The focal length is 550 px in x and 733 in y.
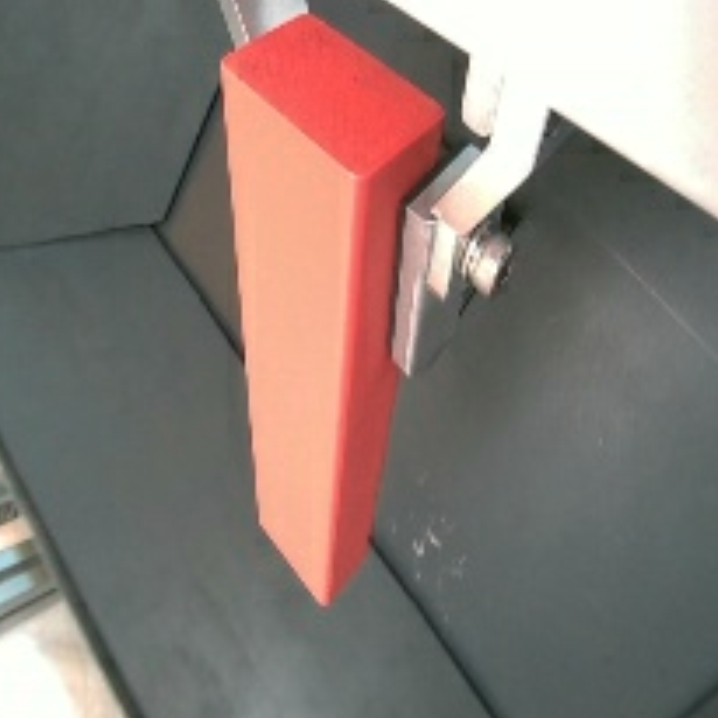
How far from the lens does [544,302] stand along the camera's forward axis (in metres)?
0.394

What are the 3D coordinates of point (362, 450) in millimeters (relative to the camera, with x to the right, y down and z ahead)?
(1, 20, 158)

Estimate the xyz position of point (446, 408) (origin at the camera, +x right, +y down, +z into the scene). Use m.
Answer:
(0.068, 0.029, 0.431)

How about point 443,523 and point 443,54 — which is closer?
point 443,54

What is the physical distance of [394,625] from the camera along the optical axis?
439 mm

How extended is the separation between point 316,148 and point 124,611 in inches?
16.15

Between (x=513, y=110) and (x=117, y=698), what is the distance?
446 mm

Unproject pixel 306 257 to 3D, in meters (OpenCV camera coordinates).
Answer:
(-0.012, -0.017, 0.119)

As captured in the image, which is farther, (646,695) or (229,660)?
(229,660)

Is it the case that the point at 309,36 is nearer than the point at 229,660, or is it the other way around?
the point at 309,36

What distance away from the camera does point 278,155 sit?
11.2 centimetres

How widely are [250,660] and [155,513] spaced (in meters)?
0.122

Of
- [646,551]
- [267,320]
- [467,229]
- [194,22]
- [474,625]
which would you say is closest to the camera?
[467,229]

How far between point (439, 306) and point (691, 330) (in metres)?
0.300

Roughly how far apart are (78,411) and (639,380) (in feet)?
1.480

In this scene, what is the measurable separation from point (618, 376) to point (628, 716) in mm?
181

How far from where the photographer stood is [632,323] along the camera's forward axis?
14.57 inches

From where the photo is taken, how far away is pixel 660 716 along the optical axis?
1.240 ft

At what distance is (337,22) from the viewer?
1.473 ft

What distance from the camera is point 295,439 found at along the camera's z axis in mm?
163

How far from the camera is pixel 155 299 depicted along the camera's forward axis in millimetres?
525

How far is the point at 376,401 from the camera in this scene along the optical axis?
15.0cm

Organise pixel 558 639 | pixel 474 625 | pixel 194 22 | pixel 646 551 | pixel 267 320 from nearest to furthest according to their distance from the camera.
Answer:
pixel 267 320 < pixel 646 551 < pixel 558 639 < pixel 474 625 < pixel 194 22
